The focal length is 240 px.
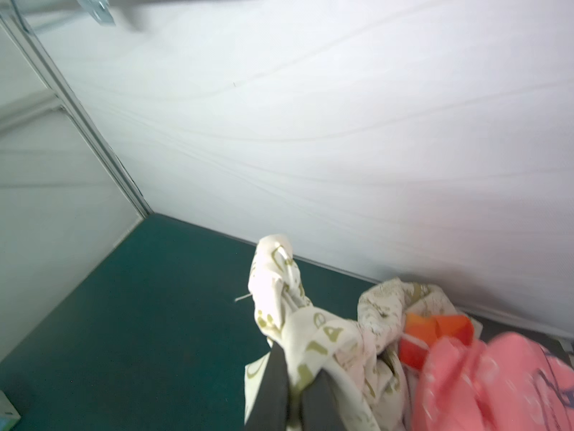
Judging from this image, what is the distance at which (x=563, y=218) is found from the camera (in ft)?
1.101

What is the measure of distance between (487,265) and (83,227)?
98.1 cm

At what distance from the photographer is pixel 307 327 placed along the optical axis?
83 millimetres

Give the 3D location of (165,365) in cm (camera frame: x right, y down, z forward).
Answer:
(-26.3, 30.1, 52.5)

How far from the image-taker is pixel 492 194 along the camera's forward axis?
0.353 metres

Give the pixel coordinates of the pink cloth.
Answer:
(495, 381)

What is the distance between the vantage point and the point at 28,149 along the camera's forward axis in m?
0.542

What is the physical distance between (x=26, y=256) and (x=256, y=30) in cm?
72.5

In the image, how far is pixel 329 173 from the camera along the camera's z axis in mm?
444

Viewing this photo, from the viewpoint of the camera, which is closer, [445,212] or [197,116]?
[445,212]

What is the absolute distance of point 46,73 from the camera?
21.14 inches

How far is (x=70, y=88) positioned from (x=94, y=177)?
216mm

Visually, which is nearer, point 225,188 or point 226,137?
point 226,137

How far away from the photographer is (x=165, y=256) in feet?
2.355

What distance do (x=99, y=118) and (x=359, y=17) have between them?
2.218ft

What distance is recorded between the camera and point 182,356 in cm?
53.3

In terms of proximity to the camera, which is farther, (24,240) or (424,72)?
(24,240)

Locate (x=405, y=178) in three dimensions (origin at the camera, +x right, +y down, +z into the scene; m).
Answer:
(0.191, -0.056, 0.391)
